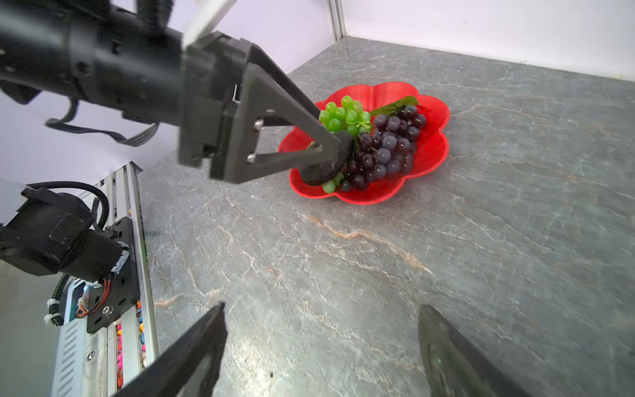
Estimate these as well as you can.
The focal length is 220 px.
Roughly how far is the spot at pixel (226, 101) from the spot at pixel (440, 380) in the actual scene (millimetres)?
Estimated: 156 mm.
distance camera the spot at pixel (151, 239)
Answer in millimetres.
It's roughly 398 mm from the lens.
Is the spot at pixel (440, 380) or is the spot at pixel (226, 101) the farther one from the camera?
The more distant is the spot at pixel (226, 101).
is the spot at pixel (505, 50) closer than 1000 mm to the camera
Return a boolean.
true
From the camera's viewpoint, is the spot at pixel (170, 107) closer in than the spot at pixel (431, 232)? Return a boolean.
true
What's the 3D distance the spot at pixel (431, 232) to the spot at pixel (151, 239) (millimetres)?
Approximately 456 mm.
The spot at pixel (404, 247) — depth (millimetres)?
Depth: 267 mm.
